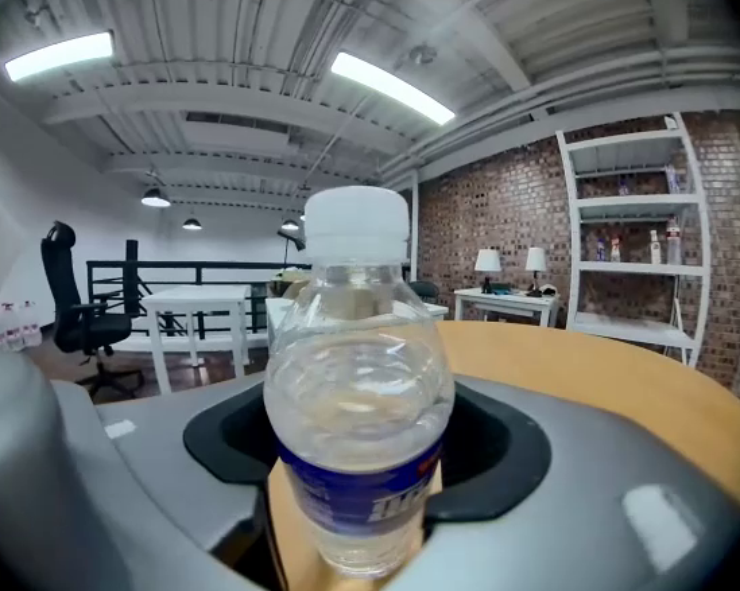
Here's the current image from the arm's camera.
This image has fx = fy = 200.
Query: What depth does the camera see the surface at column 477, row 280 at (meters)?
Result: 2.38m.
Query: please estimate depth for the surface at column 484, row 119
Measure in meters.
Result: 1.60m.
Query: The surface at column 427, row 225 is how far from the camera (meters)?
Result: 2.98m.
